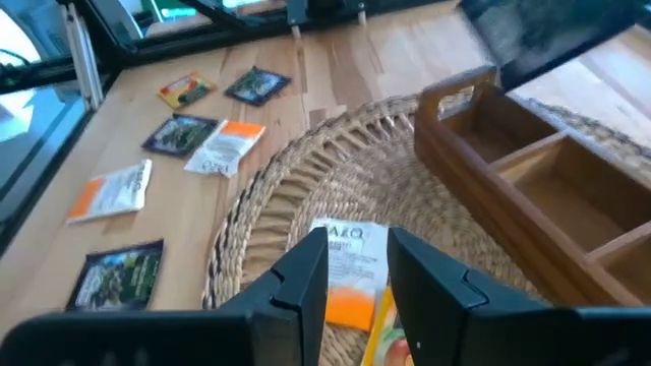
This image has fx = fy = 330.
Suppose a hand presses on the camera-view right side of the white-orange Tazo sachet @ (112, 196) and shoves it sideways; will the white-orange Tazo sachet @ (112, 196) go away from the gripper or toward the gripper?
Away from the gripper

In the camera image, if the gripper moves a little to the left, is it moving toward or away from the white-orange Tazo sachet @ (112, 196)?
Toward

